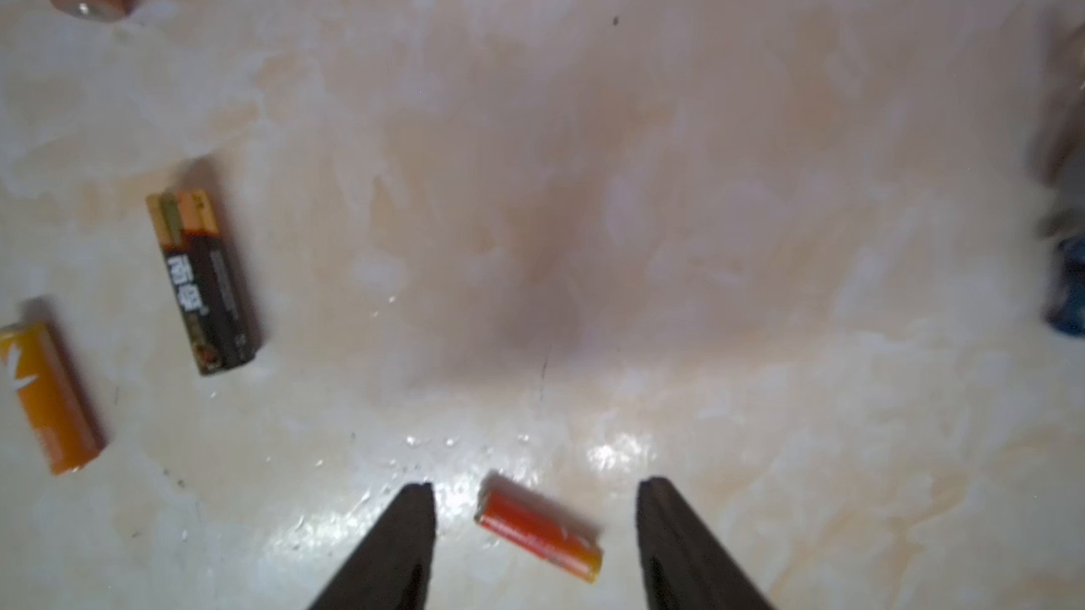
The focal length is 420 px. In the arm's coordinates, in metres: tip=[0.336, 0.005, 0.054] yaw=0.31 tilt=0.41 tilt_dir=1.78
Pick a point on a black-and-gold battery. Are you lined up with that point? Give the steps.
Black-and-gold battery: at (183, 221)
Spot straight below the gripper: (526, 432)
Offset right in the picture ≈ -0.098 m
Offset up in the picture ≈ 0.063 m
Picture right, in the arm's axes = (cos(yaw), sin(yaw)) = (cos(0.31), sin(0.31)) = (0.952, 0.305)
Picture up, in the arm's axes = (-sin(yaw), cos(yaw)) = (-0.305, 0.952)
Move = offset right × picture right + offset up × picture up = -0.098 × (0.952, 0.305) + 0.063 × (-0.305, 0.952) = (-0.113, 0.030) m
Target = tip + move = (0.336, 0.005) + (-0.113, 0.030) = (0.223, 0.035) m
Length of the move = √((-0.113)² + 0.030²) = 0.117 m
Lined up (within 0.02 m)? 0.117 ≥ 0.02, so no
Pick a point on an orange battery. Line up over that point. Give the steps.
Orange battery: at (516, 522)
Spot straight below the gripper: (526, 432)
Offset right in the picture ≈ -0.004 m
Offset up in the picture ≈ -0.027 m
Picture right, in the arm's axes = (cos(yaw), sin(yaw)) = (cos(0.31), sin(0.31)) = (0.952, 0.305)
Picture up, in the arm's axes = (-sin(yaw), cos(yaw)) = (-0.305, 0.952)
Move = offset right × picture right + offset up × picture up = -0.004 × (0.952, 0.305) + (-0.027) × (-0.305, 0.952) = (0.004, -0.027) m
Target = tip + move = (0.336, 0.005) + (0.004, -0.027) = (0.340, -0.022) m
Length of the move = √(0.004² + (-0.027)²) = 0.027 m
Lined up already (within 0.02 m)? 0.027 ≥ 0.02, so no
